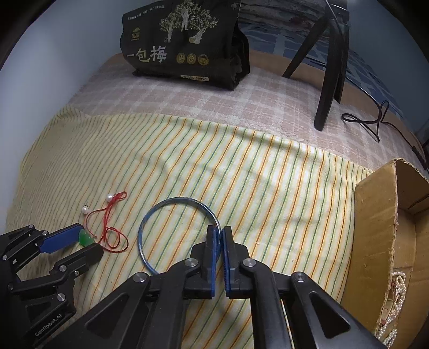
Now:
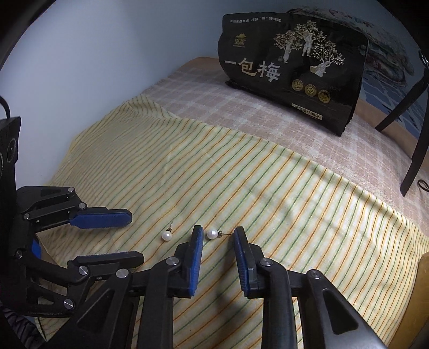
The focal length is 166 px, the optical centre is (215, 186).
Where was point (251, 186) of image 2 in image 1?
[136, 154]
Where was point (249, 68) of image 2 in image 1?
[143, 56]
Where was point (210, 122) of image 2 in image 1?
[113, 113]
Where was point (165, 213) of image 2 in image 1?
[82, 194]
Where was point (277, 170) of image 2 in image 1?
[157, 135]
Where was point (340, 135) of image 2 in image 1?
[232, 89]
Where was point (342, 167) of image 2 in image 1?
[226, 115]
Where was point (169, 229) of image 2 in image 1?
[86, 204]
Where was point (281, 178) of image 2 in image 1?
[160, 140]
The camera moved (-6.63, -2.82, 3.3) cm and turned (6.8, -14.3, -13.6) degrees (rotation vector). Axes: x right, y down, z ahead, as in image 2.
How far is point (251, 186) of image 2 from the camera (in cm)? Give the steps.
In image 1: (136, 154)
Lens distortion: too large to triangulate
Estimated depth ≈ 14.5 cm
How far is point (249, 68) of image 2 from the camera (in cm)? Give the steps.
In image 1: (143, 56)
Lens distortion: too large to triangulate
Estimated depth ≈ 20.4 cm
